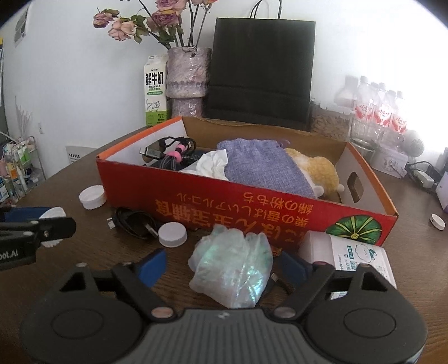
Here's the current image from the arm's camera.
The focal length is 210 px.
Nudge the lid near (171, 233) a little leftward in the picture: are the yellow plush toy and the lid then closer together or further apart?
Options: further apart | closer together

further apart

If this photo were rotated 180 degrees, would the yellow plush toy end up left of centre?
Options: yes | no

yes

